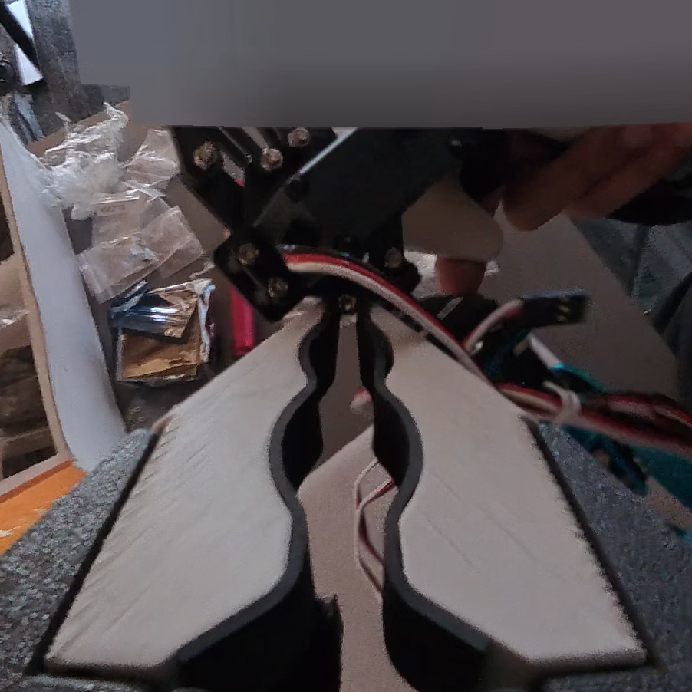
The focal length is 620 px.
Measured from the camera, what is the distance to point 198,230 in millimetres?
524

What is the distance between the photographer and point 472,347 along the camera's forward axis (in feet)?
0.468

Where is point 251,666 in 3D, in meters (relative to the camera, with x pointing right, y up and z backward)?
(-0.011, -0.036, -0.068)

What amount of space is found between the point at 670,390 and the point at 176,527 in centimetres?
38.8

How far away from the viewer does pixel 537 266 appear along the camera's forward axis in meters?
0.449

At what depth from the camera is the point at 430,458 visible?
0.090 m

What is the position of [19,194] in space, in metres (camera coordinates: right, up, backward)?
(-0.244, 0.112, -0.471)

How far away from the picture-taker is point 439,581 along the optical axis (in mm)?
71

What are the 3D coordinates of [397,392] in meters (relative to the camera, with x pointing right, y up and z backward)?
(0.009, -0.008, -0.104)

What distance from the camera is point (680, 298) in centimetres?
42.8

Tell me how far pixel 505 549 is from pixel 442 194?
0.159 meters

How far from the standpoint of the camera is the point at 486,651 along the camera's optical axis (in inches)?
2.53

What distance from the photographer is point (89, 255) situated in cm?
51.5

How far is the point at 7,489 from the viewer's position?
0.357 m
